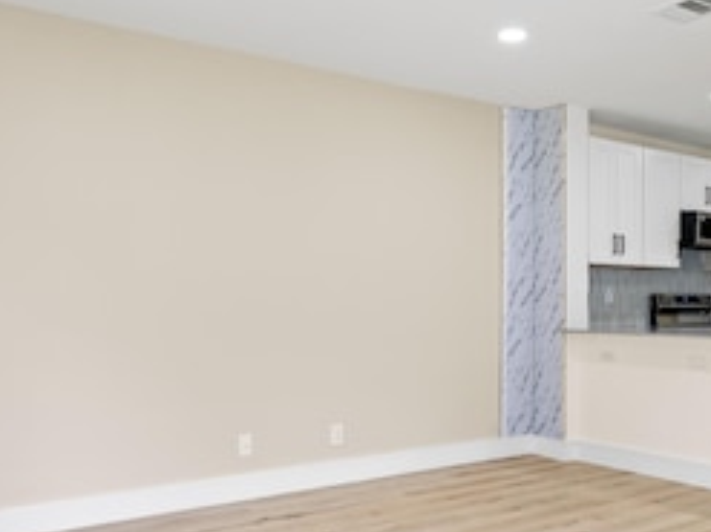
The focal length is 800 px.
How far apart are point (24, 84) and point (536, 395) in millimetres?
3788

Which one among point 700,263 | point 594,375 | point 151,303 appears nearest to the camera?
point 151,303

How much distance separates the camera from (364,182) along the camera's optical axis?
5.17 m

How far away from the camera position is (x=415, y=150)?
539cm

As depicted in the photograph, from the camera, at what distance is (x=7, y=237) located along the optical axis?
4133mm

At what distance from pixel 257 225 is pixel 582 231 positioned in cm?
244

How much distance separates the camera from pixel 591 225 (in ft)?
19.0

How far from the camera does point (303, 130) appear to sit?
497 cm

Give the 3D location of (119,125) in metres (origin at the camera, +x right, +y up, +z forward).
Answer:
(-1.17, 0.71, 4.41)

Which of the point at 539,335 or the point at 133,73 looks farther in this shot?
the point at 539,335

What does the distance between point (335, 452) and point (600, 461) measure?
6.19ft

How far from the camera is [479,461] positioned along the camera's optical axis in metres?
5.51

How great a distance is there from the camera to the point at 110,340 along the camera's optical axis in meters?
4.33

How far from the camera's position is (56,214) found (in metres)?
4.24

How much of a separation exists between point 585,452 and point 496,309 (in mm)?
1220

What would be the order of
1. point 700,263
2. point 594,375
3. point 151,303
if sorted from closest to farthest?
point 151,303
point 594,375
point 700,263

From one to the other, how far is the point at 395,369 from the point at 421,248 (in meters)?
0.83

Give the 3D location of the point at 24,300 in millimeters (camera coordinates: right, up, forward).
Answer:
(-1554, -182, 4152)

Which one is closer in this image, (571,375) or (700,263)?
(571,375)

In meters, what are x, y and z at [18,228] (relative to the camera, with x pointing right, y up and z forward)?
(-1.57, 0.16, 4.16)

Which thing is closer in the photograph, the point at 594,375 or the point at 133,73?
the point at 133,73

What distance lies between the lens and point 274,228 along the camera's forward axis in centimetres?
484

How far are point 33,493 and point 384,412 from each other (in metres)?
2.05
